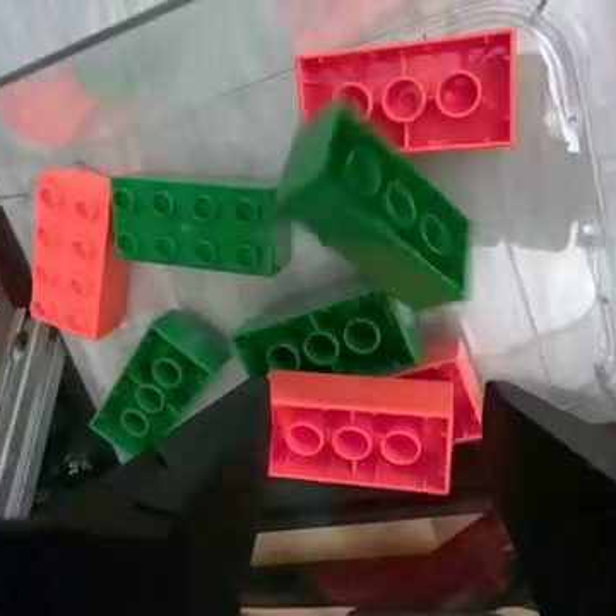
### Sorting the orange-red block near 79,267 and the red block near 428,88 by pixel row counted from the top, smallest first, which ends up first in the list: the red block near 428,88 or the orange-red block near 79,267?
the red block

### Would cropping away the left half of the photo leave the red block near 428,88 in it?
yes

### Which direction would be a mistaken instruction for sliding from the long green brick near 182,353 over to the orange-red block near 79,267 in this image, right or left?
right

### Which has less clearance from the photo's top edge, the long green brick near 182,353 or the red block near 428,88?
the red block

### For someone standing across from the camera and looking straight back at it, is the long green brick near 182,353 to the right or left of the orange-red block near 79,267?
left

